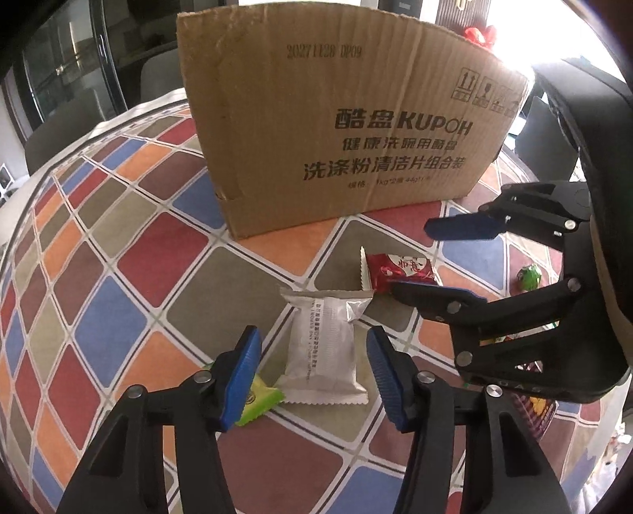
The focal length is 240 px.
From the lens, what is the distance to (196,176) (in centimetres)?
21.0

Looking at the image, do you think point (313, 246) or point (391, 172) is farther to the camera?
point (313, 246)

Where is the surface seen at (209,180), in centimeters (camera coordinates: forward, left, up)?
(20.6, 9.9, 8.4)

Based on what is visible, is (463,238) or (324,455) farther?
(463,238)

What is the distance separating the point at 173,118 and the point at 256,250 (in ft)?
1.060

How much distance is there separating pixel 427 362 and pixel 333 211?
12.3cm

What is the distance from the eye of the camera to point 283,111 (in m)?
0.092

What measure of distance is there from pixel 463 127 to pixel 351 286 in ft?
0.447

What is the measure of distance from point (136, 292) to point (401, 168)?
0.693 feet

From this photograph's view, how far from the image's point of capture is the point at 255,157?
11.2 centimetres

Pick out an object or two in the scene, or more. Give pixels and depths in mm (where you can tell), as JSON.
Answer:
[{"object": "green packet", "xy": [257, 400], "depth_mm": 109}, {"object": "silver snack packet", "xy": [326, 343], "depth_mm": 112}, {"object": "tall cardboard box", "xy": [343, 131], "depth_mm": 112}, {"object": "green sweet", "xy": [530, 277]}]

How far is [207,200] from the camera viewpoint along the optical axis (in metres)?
0.193

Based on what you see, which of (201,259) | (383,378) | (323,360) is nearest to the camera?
(383,378)

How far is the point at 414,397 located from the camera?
0.068 m

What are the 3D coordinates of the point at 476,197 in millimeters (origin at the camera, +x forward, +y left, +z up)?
(215, -179, 79)

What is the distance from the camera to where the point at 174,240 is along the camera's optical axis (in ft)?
0.560

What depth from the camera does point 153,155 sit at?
0.234 metres

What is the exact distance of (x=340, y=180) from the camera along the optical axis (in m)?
0.145
